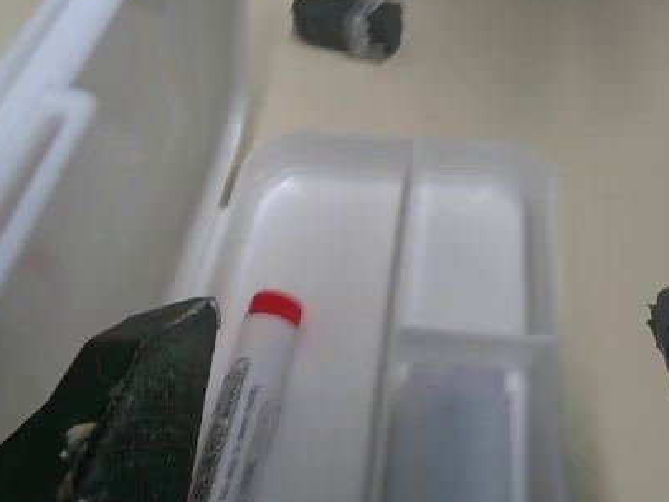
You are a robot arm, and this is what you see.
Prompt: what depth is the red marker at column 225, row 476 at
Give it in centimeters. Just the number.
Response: 15.2

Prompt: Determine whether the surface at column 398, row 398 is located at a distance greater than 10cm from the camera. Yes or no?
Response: yes

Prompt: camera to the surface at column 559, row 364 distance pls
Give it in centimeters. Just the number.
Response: 16.3

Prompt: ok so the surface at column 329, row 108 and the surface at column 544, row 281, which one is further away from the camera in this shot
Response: surface at column 329, row 108

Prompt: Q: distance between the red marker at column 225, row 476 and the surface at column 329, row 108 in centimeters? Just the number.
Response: 12.9

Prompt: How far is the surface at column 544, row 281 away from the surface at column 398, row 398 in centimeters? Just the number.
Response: 5.4

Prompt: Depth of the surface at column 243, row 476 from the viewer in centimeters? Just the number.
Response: 15.2

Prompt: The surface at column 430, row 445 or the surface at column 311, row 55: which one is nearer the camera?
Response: surface at column 430, row 445

